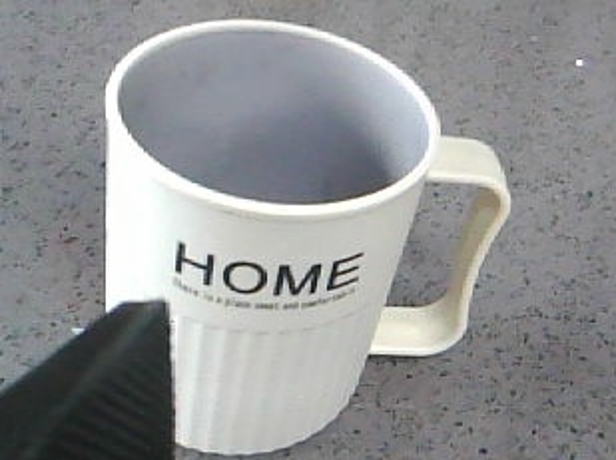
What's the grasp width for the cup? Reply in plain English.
Maybe 103 mm.
